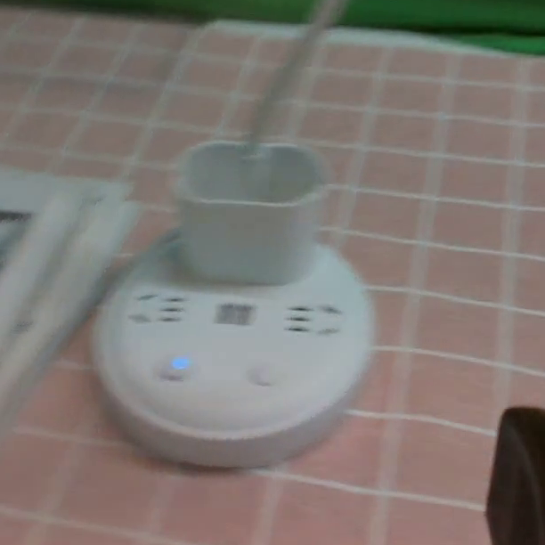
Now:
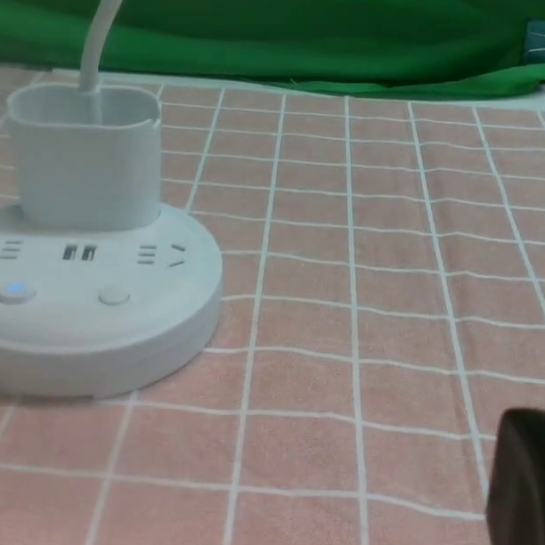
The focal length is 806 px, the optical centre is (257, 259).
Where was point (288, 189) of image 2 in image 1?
[448, 198]
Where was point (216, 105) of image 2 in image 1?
[381, 72]
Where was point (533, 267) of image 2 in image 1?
out of view
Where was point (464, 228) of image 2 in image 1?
out of view
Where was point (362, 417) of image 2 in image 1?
hidden
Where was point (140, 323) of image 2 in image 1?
[288, 407]
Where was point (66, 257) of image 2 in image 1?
[223, 321]
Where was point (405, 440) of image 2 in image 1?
hidden
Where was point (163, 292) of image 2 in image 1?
[311, 369]
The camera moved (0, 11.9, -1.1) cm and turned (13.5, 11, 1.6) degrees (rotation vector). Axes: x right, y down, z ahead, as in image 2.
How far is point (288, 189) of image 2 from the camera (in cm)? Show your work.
Match in image 1: (448, 198)
Lens distortion: small
Without the rotation = (448, 198) rotated by (-13.5, -11, -1.6) degrees = (291, 386)
Disparity in y = 386 − 189 = 197 px
Pixels from centre = 386 − 259 = 127 px
Depth = (focal length × move down − pixels from centre × move ahead) / disparity = (806 × 11.9 − 127 × (-1.1)) / 197 = (9591.4 − (-139.7)) / 197 = 9731.1 / 197 = 49.4 cm
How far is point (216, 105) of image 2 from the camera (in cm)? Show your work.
Match in image 1: (381, 72)
Lens distortion: small
Without the rotation = (381, 72) rotated by (-13.5, -11, -1.6) degrees = (221, 265)
Disparity in y = 265 − 105 = 160 px
Pixels from centre = 265 − 259 = 6 px
Depth = (focal length × move down − pixels from centre × move ahead) / disparity = (806 × 11.9 − 6 × (-1.1)) / 160 = (9591.4 − (-6.6)) / 160 = 9598 / 160 = 60.0 cm
